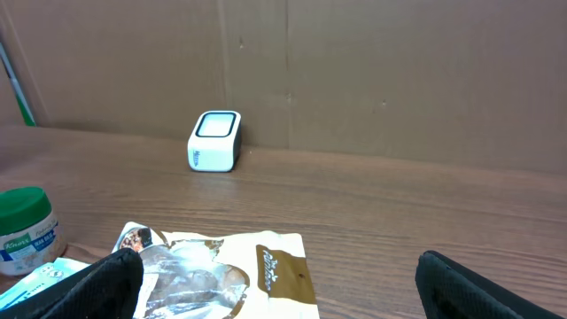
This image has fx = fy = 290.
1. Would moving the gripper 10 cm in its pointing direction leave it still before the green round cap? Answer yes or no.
Yes
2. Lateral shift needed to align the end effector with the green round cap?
29.0 cm to the left
